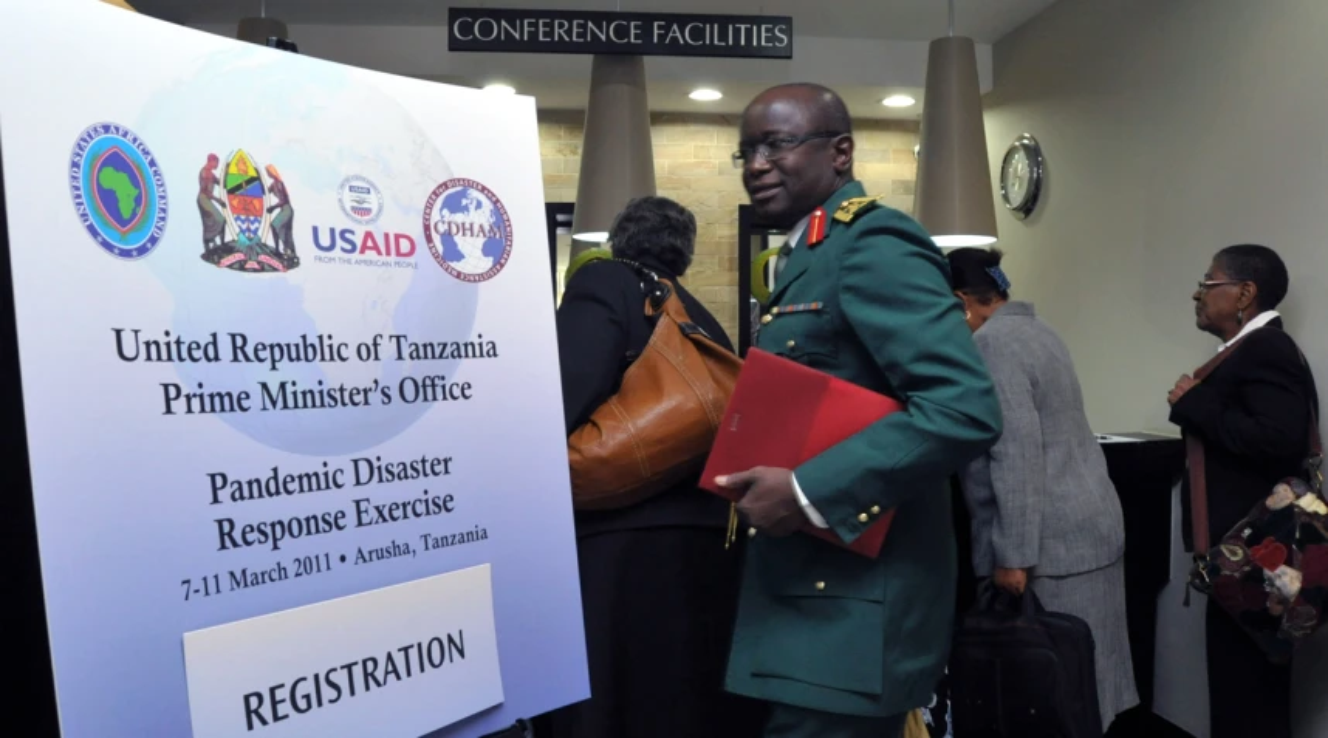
<question>is the brown leather handbag at <653, 409> behind the red folder at <793, 429> depth-wise</question>
<answer>yes</answer>
<question>Is distance camera to the surface at <596, 466> smaller than 1 m?</question>
<answer>no</answer>
<question>Is the surface at <138, 474> more in the foreground than the man's eyeglasses at <776, 147>?</question>
<answer>yes</answer>
